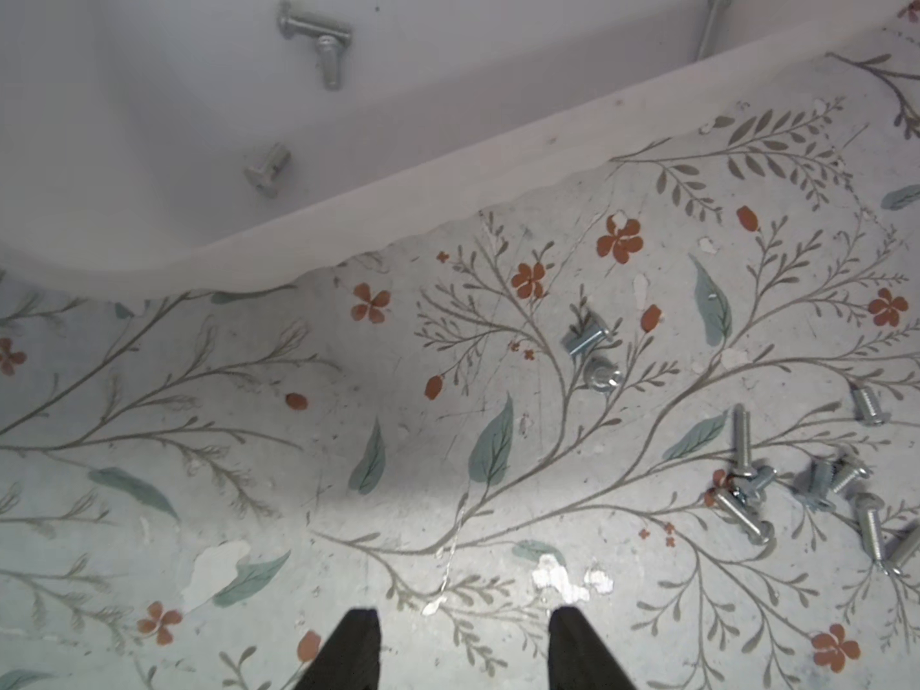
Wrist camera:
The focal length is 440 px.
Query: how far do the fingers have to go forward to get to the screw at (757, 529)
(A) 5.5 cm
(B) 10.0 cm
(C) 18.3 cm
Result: A
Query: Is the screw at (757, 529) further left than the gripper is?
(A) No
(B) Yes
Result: A
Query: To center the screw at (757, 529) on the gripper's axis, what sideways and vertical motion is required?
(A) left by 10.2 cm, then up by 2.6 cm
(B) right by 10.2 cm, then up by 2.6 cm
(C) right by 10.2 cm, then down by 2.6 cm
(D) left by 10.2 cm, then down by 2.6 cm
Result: C
